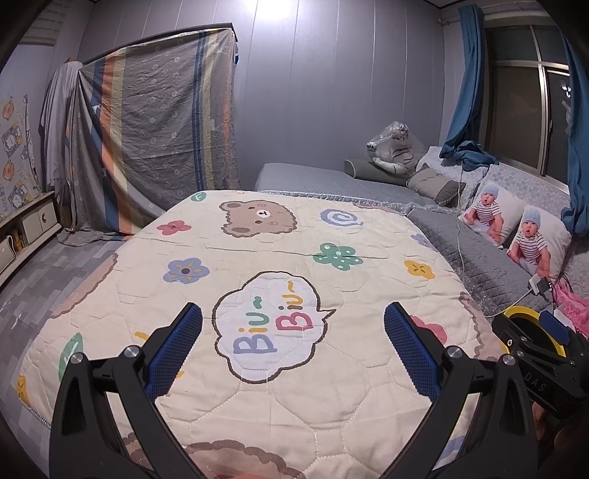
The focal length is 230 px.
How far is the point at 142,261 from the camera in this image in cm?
33.9

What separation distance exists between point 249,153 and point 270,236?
5.590 feet

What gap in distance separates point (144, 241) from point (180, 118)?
1.309 meters

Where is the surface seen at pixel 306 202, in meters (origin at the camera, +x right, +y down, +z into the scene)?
(0.036, -0.115, 0.685)

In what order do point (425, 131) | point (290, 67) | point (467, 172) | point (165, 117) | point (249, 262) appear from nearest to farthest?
point (249, 262) → point (165, 117) → point (467, 172) → point (290, 67) → point (425, 131)

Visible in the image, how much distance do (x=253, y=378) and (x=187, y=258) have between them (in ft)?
0.844

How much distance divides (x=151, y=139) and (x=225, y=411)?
174.0cm

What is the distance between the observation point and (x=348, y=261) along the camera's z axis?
41.0cm

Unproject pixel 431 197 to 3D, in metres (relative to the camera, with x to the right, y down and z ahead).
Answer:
(1.064, -0.327, 1.512)

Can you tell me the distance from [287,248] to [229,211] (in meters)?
0.230

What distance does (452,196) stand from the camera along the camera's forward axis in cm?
142.0

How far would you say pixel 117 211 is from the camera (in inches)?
56.67

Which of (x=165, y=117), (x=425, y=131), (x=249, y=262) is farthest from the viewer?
(x=425, y=131)

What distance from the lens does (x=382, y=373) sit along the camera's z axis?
0.199 metres

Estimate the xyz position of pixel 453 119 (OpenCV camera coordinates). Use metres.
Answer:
(1.422, -1.081, 1.444)

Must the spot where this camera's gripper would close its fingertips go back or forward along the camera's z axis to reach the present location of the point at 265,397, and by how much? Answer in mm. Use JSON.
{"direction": "forward", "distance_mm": 41}

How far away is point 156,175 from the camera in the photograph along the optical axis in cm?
140.2

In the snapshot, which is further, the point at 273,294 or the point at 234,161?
the point at 234,161

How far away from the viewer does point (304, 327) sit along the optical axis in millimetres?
263

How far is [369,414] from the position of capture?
0.155 metres

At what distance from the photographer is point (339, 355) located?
0.225 metres

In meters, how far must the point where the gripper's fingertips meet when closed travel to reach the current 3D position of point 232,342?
0.144

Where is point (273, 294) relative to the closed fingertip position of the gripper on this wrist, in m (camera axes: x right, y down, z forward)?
(-0.030, 0.042, 0.182)

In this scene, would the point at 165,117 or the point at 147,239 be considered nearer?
the point at 147,239

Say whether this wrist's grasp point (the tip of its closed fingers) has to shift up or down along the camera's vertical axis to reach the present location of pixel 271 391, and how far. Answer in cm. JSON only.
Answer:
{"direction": "down", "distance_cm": 10.8}

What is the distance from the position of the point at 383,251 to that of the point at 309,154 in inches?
69.69

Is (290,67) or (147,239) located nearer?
(147,239)
